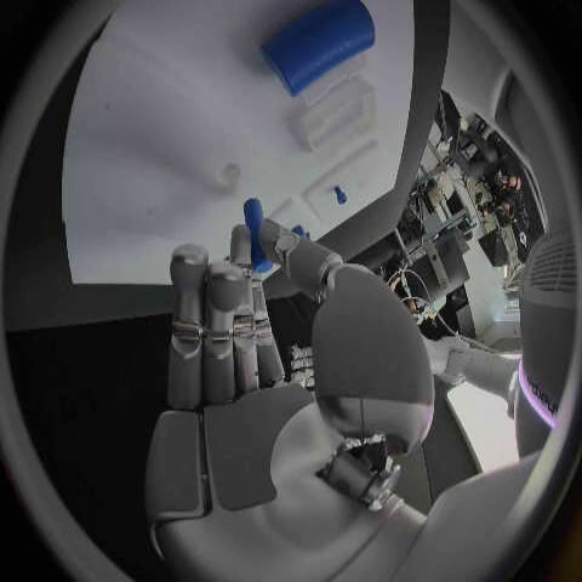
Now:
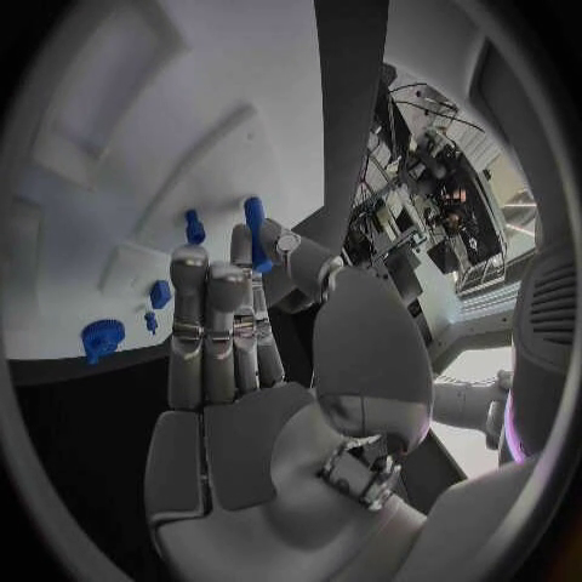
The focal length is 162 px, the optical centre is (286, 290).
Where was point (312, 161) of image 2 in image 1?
[393, 163]
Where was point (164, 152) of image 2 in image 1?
[338, 155]
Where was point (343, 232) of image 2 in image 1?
[401, 210]
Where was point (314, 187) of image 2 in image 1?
[391, 177]
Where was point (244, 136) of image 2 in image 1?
[369, 152]
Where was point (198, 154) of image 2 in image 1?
[350, 159]
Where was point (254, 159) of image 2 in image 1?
[369, 163]
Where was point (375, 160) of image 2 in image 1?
[426, 140]
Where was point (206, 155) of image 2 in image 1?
[353, 160]
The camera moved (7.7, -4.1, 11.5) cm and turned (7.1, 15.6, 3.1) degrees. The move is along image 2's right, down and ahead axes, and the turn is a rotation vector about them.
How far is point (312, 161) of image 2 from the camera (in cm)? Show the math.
Match in image 1: (393, 163)
Lens distortion: too large to triangulate
Depth by eye ~ 14.1 cm
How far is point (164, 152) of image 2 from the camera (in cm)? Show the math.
Match in image 1: (338, 155)
Lens distortion: too large to triangulate
Depth by eye ~ 6.4 cm
